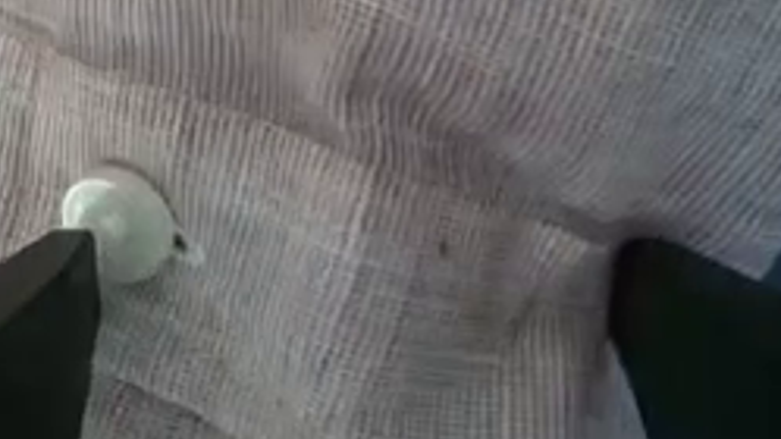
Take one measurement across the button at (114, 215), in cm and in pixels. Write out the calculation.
Real span ~ 1.3 cm
Edges: (88, 179), (156, 273)
Span in pixels = sqrt((156 - 88)**2 + (273 - 179)**2) = 116 px
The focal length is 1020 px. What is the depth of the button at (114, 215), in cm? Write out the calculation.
Depth = focal length * real span / span in pixels = 1020 * 1.3 / 116 = 11.4 cm
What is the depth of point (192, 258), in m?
0.114
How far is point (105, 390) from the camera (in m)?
0.122
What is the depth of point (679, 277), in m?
0.094
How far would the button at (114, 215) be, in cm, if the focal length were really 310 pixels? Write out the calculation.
Depth = focal length * real span / span in pixels = 310 * 1.3 / 116 = 3.5 cm
